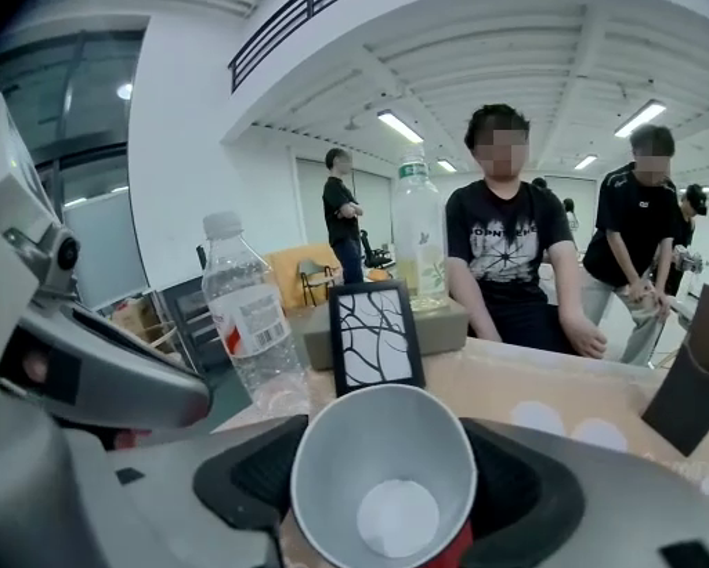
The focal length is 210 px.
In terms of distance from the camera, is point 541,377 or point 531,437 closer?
point 531,437

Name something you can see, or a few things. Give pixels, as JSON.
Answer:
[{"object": "cup", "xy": [384, 496]}]

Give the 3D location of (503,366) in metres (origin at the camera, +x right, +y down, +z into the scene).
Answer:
(0.203, 0.111, 0.227)

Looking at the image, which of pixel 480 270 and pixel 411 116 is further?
pixel 411 116

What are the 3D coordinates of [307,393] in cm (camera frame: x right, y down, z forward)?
(-5.6, 12.2, 21.8)

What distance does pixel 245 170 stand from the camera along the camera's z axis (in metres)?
2.588

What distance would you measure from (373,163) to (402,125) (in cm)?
194.1

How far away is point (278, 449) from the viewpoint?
73mm

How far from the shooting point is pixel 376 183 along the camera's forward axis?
449.9 centimetres

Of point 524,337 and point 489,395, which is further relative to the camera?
point 524,337

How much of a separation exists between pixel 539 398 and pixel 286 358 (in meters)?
0.282

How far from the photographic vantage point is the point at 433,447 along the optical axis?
0.084 m

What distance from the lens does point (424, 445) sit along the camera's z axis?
0.286ft

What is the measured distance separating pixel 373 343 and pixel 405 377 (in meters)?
0.058

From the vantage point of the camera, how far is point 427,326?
0.275m

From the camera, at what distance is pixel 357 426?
9.8 cm

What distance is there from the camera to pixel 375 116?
2668 millimetres

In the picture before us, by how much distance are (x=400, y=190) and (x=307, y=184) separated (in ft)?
11.640
